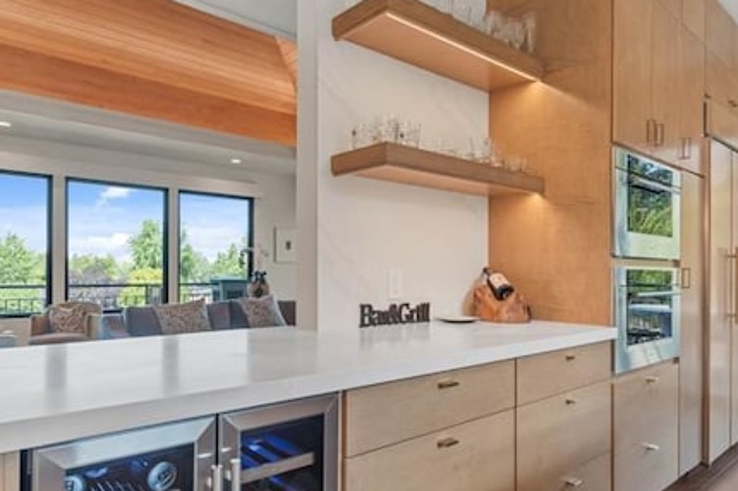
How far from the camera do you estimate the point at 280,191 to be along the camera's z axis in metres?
8.04

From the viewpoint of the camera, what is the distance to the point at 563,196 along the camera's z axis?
2357 millimetres

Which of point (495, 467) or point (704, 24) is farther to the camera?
point (704, 24)

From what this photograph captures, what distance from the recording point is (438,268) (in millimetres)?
2422

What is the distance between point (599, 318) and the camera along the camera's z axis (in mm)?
2195

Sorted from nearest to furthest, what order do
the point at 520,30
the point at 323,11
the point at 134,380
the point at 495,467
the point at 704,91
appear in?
the point at 134,380 < the point at 495,467 < the point at 323,11 < the point at 520,30 < the point at 704,91

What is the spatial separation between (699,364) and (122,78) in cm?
562

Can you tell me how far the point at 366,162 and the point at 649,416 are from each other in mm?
1763

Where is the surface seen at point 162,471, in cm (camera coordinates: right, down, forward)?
(-42, 46, 103)

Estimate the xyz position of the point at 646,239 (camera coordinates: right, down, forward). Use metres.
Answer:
(1.28, -0.02, 2.43)

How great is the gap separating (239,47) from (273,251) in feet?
11.7

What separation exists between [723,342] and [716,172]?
1.00 metres

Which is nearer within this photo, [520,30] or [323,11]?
[323,11]

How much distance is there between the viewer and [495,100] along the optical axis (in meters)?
2.68

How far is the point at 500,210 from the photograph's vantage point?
8.61ft

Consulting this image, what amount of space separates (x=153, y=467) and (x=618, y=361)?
1.88 meters

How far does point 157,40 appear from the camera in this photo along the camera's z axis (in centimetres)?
473

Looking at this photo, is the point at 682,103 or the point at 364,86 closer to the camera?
the point at 364,86

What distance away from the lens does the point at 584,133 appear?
2309mm

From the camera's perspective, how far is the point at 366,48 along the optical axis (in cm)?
217

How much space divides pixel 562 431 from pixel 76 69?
5.38 meters

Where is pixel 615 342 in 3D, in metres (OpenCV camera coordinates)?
(1.02, 0.40, 2.15)

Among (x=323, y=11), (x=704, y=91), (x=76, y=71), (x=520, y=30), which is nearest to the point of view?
(x=323, y=11)
